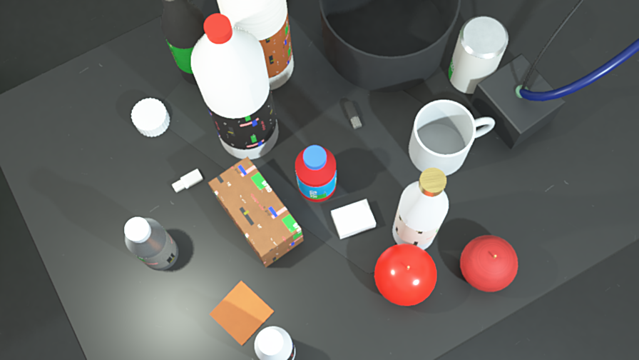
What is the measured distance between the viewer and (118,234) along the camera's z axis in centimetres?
108.2

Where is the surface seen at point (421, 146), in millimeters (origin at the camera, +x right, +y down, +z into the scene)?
(138, -46, 1025)

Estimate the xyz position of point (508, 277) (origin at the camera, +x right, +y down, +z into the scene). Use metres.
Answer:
(0.250, 0.128, 0.992)

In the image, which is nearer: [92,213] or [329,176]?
[329,176]

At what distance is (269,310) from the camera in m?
1.040

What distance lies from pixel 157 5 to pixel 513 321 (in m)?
1.336

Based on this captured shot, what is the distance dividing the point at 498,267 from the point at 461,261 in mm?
52

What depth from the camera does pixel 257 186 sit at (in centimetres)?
102.7

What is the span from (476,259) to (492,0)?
1.442 ft

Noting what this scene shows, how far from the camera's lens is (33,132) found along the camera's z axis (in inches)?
44.68

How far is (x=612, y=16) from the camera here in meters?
1.174

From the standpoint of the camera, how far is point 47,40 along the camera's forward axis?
2.186 meters

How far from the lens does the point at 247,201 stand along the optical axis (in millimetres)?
1020

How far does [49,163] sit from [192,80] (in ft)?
0.802

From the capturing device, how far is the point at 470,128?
1051 mm

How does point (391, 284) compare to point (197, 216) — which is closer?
point (391, 284)

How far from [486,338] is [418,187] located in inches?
44.72

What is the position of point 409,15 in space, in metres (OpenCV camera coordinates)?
(0.141, -0.257, 1.176)

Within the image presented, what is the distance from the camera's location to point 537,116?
3.458 feet

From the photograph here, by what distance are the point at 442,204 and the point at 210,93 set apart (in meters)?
0.312
